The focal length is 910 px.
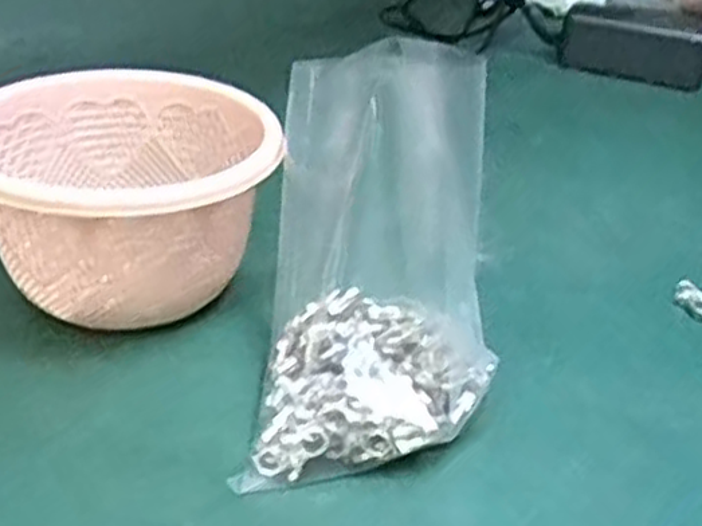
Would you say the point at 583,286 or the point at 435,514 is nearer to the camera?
the point at 435,514

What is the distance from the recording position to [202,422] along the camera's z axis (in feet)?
1.260

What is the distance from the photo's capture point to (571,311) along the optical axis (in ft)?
1.537

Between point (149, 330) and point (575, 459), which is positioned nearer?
point (575, 459)

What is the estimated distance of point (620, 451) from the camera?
385mm

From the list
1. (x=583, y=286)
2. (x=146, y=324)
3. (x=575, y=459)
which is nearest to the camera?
(x=575, y=459)

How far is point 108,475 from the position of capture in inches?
14.07

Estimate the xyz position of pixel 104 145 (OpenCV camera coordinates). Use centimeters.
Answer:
(-13.2, -6.3, 49.4)

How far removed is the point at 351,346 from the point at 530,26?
0.524 meters

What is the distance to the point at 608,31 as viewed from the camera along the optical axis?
32.92 inches

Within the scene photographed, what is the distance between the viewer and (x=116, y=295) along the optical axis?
405 millimetres

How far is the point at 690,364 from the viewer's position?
17.36 inches

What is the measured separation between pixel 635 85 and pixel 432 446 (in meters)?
0.537

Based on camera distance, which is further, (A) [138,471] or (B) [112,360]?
(B) [112,360]

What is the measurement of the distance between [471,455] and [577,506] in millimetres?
46

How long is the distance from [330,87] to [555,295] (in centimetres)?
16.9

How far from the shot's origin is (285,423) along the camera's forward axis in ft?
1.170

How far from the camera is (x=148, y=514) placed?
1.120ft

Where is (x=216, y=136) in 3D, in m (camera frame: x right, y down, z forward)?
(-0.070, -0.066, 0.481)

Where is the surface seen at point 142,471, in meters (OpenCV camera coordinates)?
(-0.081, 0.082, 0.360)

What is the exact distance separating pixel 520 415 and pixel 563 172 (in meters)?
0.287

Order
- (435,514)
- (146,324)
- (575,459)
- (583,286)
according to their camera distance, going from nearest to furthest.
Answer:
1. (435,514)
2. (575,459)
3. (146,324)
4. (583,286)

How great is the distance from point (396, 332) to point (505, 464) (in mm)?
71
